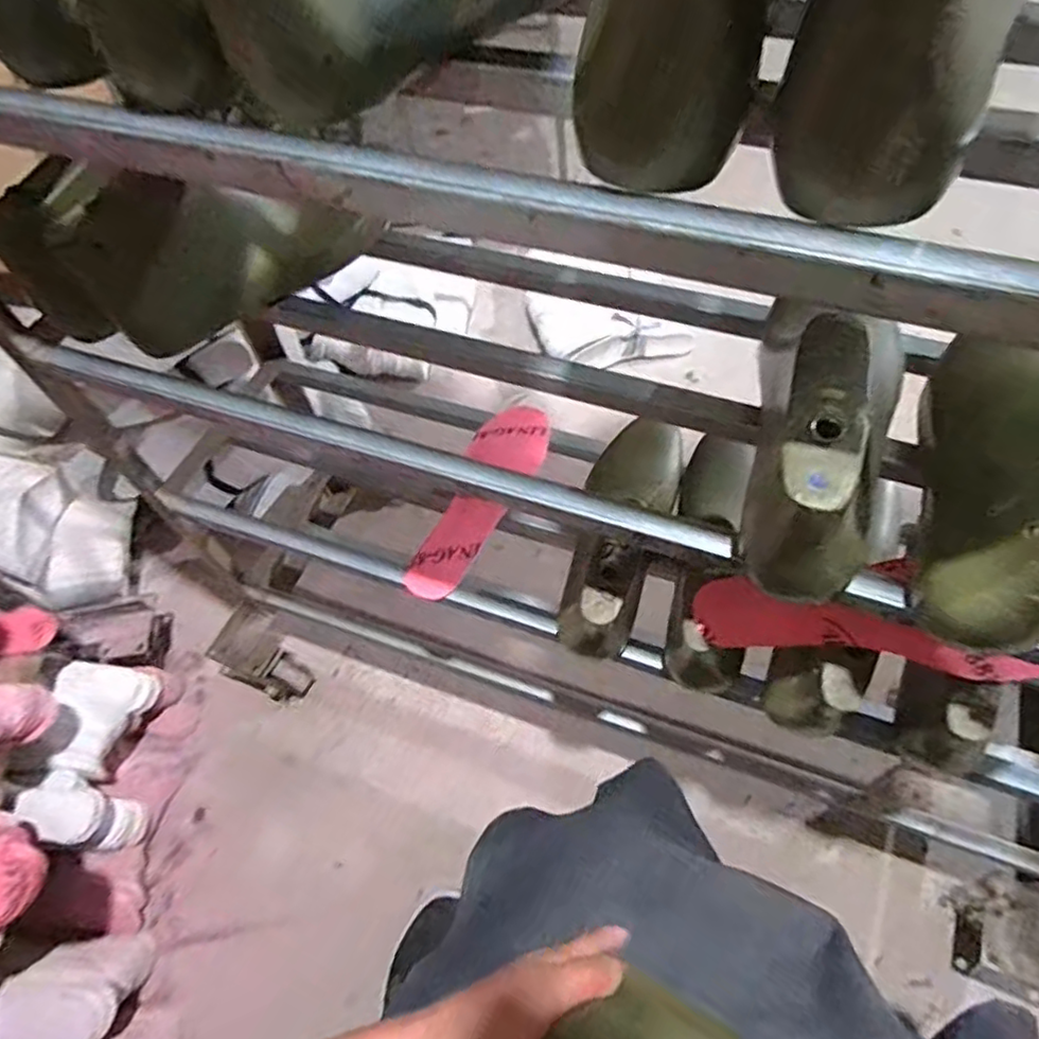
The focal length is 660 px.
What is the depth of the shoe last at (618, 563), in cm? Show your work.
Opposite edges: (646, 418), (594, 658)
Actual span: about 21.8 cm
Apparent span = sqrt((646 - 594)^2 + (658 - 418)^2) = 246 px
Distance = focal length * actual span / apparent span = 660 * 21.8 / 246 = 58.5 cm
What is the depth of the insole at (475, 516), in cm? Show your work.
Opposite edges: (537, 408), (408, 592)
Actual span: about 23.0 cm
Apparent span = sqrt((537 - 408)^2 + (592 - 408)^2) = 225 px
Distance = focal length * actual span / apparent span = 660 * 23.0 / 225 = 67.5 cm
